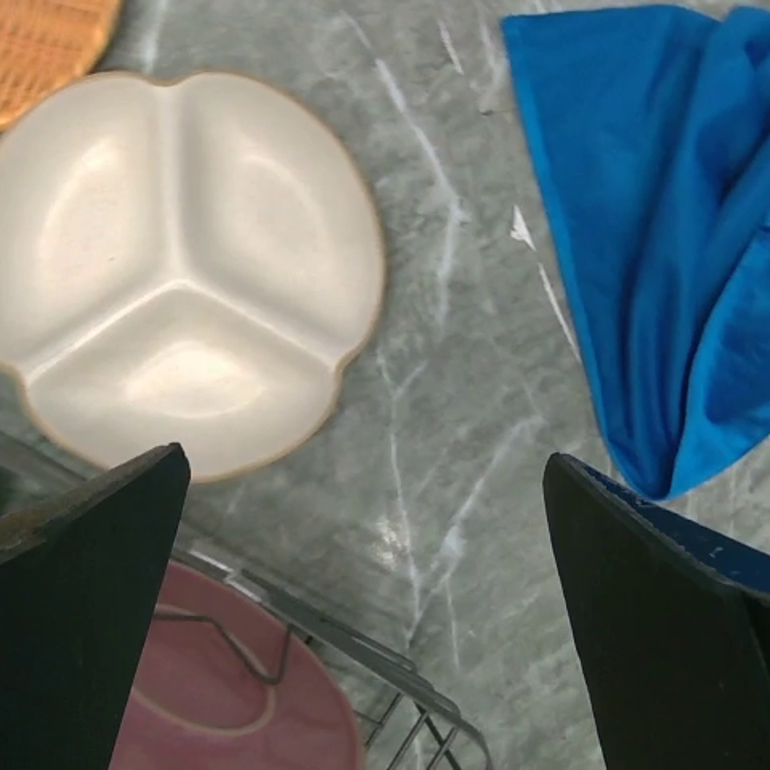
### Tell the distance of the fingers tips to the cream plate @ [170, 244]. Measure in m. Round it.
roughly 0.22 m

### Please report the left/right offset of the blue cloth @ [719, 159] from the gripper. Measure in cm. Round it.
right: 18 cm

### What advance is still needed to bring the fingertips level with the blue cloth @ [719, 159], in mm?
roughly 222 mm

